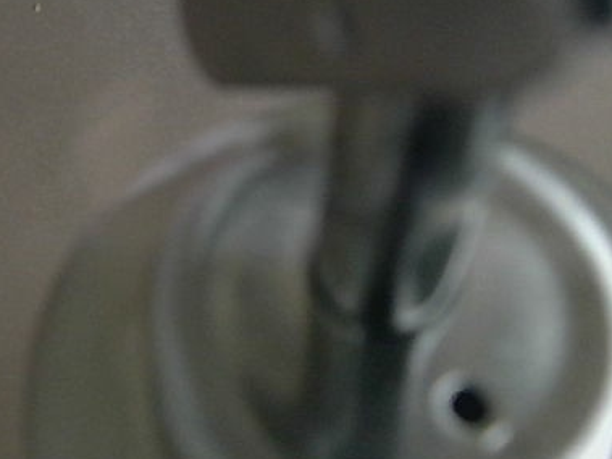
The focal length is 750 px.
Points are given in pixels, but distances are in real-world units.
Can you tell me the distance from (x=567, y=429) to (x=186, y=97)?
0.169 meters

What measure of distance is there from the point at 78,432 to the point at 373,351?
65 mm

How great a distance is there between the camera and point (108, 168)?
0.840 feet

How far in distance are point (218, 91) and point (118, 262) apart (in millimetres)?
106

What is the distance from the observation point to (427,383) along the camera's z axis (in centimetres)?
15.4

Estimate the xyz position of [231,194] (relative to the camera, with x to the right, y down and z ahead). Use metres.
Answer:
(-0.017, -0.008, 0.166)

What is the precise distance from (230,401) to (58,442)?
0.042m

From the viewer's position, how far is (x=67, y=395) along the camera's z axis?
164mm

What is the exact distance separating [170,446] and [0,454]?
144mm

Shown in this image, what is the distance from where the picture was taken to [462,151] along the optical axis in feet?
0.425

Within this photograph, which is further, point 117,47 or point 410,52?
point 117,47

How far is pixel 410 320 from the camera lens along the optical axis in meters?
0.154

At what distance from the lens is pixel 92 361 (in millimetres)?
164

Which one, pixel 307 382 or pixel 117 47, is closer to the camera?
pixel 307 382

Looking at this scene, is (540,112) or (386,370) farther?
(540,112)

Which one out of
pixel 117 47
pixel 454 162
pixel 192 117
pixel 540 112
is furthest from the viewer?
pixel 540 112

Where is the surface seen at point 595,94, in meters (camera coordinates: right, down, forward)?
(0.162, -0.076, 0.429)

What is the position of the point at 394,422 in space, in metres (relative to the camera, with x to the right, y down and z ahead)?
(0.017, 0.037, 0.150)

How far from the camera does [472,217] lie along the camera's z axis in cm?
14.4

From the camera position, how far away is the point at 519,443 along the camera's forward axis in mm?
153

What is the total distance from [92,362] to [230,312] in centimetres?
3.6

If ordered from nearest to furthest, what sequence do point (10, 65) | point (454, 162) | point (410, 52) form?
point (410, 52), point (454, 162), point (10, 65)

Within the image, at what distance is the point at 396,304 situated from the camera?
0.149 m
